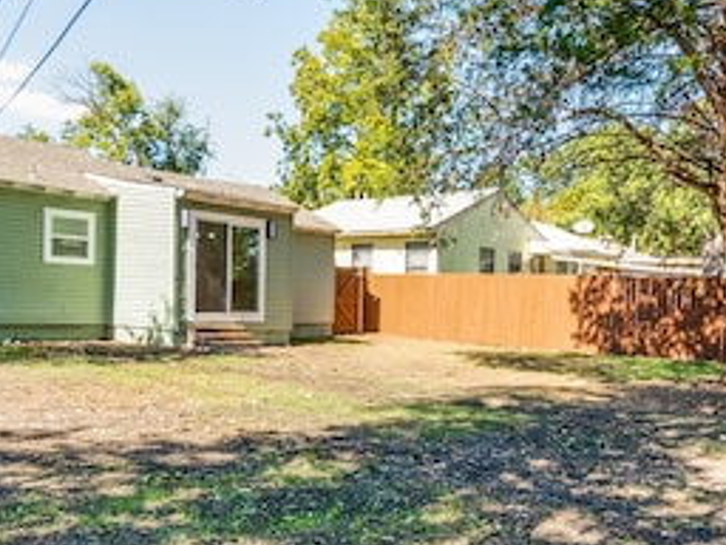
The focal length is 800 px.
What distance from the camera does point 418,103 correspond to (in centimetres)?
1030

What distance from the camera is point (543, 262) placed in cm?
2706

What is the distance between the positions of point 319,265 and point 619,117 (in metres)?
9.59

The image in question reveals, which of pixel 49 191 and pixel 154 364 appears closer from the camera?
pixel 154 364

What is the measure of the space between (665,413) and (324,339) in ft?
33.4

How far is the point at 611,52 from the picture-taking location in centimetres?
769

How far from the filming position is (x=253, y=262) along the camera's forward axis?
51.9 ft

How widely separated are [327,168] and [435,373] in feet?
61.5

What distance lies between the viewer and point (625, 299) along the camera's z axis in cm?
1556

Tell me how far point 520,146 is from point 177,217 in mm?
6503

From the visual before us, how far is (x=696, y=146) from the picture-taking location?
38.7 ft

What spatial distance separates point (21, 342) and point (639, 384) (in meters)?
9.98

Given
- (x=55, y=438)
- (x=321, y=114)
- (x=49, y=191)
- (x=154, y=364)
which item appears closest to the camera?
(x=55, y=438)

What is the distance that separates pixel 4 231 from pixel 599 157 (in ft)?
32.1

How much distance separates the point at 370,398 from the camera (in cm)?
914

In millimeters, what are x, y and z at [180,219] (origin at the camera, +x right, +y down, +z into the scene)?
(-3095, -881, 14029)

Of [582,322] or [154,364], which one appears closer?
[154,364]

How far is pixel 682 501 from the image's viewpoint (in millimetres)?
4927

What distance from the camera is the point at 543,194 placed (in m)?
13.6

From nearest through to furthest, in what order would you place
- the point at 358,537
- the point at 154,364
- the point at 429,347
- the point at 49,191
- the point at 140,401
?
the point at 358,537, the point at 140,401, the point at 154,364, the point at 49,191, the point at 429,347

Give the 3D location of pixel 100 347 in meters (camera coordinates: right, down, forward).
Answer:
(-4.30, 1.26, 13.55)

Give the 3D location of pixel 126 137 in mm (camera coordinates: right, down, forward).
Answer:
(-8754, -4994, 30764)

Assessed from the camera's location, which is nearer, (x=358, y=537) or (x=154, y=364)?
(x=358, y=537)
